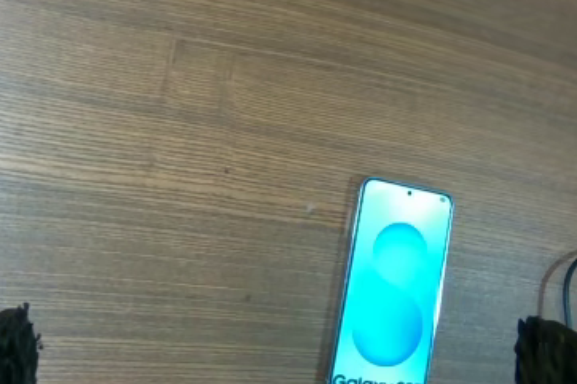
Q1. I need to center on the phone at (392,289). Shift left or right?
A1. Right for the phone at (392,289).

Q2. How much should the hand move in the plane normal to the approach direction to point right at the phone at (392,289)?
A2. You'd move 7.0 centimeters right and 15.6 centimeters down.

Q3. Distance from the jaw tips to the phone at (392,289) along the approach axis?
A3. It's 20.0 centimeters.

